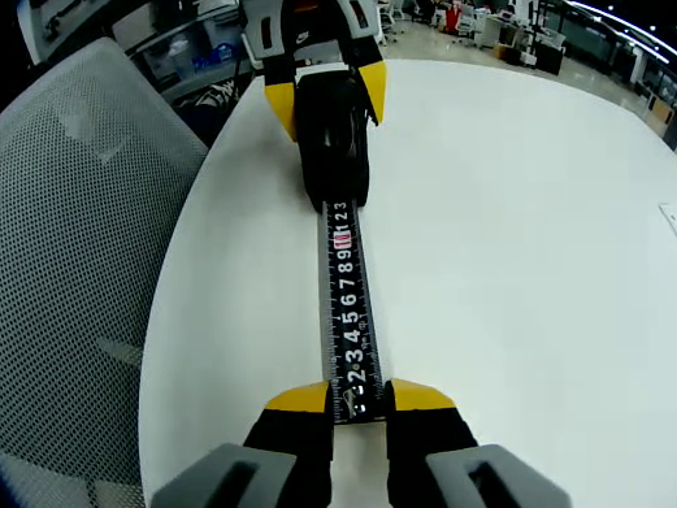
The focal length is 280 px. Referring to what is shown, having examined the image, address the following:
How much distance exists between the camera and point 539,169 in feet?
0.695

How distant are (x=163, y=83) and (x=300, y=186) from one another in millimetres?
1249

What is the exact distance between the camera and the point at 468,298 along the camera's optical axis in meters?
0.146

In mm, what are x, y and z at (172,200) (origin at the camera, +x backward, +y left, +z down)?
(-238, 169, -53)

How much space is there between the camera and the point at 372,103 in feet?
0.582

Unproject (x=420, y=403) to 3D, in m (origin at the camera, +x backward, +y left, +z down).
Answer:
(-0.084, -0.028, 0.053)

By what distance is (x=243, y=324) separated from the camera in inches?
5.98

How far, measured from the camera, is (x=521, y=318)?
0.438ft

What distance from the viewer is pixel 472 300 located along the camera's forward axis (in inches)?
5.72

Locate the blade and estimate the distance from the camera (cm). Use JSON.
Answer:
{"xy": [347, 308], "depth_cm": 14.1}

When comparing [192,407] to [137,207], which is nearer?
[192,407]

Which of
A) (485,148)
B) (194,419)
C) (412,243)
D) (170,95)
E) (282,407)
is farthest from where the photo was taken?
(170,95)

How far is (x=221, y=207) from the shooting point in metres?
0.214

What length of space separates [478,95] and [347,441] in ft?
1.444

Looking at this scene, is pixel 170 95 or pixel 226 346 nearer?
pixel 226 346

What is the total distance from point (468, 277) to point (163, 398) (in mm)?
204

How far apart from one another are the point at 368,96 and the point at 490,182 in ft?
0.406

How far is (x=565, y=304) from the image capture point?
5.20 inches
